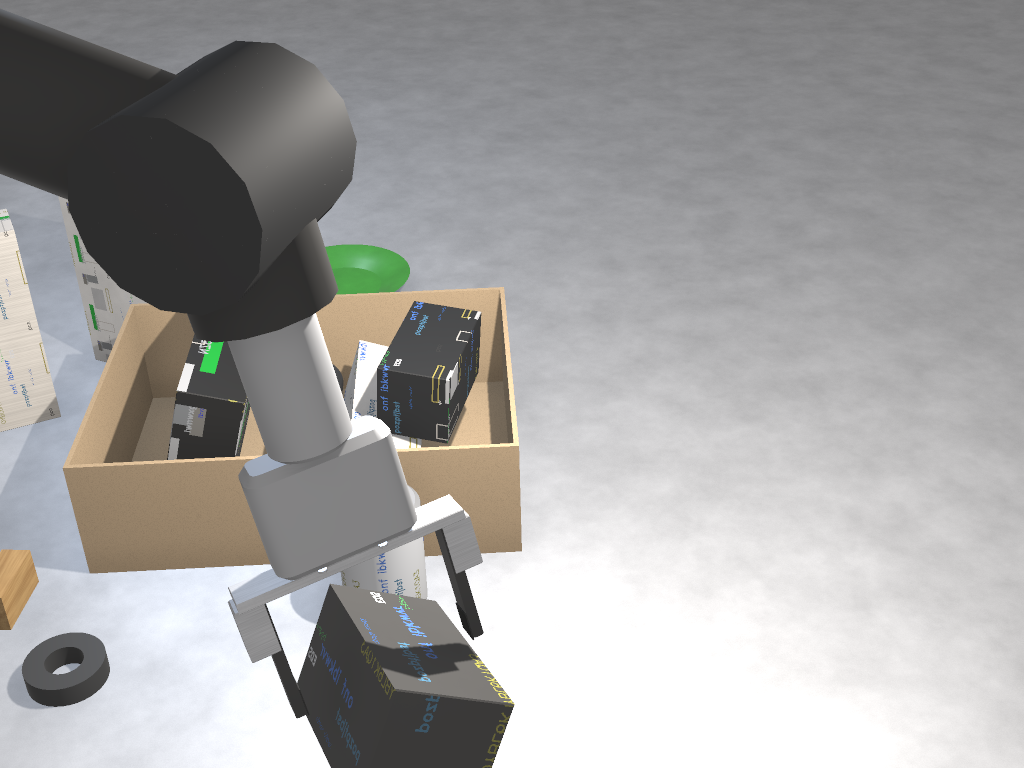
Between the box at pixel 399,686 and the surface at 363,252, the one lying at greater depth is the surface at 363,252.
The estimated distance from the box at pixel 399,686 to the block at pixel 15,584 is 0.62 meters.
The distance from the camera to the surface at 146,455 minus the distance to the surface at 690,717 comes out to 0.32 meters.
The picture puts the block at pixel 15,584 at a depth of 1.15 meters.
Between the surface at 852,271 and the surface at 469,342, the one more in the foreground is the surface at 469,342.
In this image, the depth of the surface at 694,133 is roughly 2.09 meters.
In this image, the depth of the surface at 138,539 is roughly 1.18 meters.
